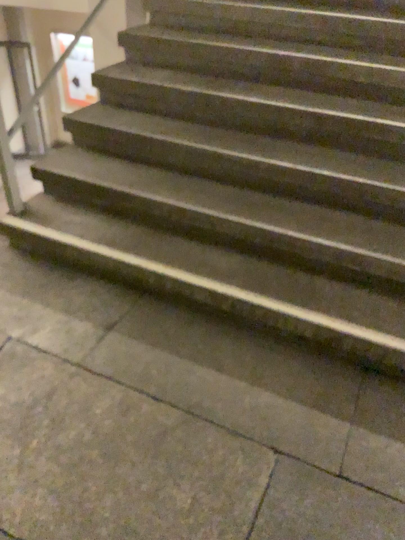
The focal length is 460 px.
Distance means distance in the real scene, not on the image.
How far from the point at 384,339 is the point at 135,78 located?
1.89 meters

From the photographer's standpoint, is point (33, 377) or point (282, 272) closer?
point (33, 377)

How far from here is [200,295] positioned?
187 cm

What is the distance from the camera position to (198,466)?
1382mm

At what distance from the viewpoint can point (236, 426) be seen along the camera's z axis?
1497mm

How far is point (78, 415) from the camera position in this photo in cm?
150

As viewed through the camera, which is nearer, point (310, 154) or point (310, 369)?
point (310, 369)

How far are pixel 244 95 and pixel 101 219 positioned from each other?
3.15 ft

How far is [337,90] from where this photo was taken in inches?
89.8

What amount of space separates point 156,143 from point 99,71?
70 cm

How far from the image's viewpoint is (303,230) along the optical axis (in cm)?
192

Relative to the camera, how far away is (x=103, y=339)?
179 centimetres

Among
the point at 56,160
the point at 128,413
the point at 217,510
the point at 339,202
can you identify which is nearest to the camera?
the point at 217,510

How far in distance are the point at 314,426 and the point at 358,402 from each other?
20cm

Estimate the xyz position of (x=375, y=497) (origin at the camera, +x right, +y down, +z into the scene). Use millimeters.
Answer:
(506, 680, 1325)

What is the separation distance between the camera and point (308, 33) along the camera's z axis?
8.11 feet

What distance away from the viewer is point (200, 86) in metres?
2.42

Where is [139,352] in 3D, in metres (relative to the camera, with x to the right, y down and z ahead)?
(-0.24, 0.34, 1.75)

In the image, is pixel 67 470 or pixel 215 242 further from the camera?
pixel 215 242

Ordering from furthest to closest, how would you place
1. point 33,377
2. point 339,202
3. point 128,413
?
point 339,202 → point 33,377 → point 128,413

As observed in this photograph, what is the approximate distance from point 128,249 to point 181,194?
36cm

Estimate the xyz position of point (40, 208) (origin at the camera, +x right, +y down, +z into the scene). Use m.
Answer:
(-0.81, -0.28, 2.28)

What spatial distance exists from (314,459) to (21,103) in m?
1.92
